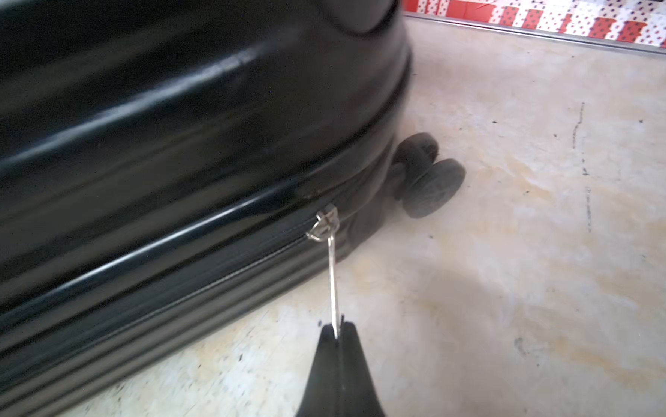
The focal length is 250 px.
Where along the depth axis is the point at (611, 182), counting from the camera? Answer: About 8 inches from the camera.
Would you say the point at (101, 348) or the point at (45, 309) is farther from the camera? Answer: Farther: the point at (101, 348)
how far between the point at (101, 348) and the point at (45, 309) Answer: About 2 inches apart.
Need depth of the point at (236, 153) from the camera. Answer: I'd estimate 3 inches.
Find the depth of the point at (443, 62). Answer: Its depth is about 13 inches.
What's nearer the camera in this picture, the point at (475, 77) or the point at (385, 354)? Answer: It's the point at (385, 354).
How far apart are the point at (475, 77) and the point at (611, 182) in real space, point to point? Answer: Roughly 7 inches.
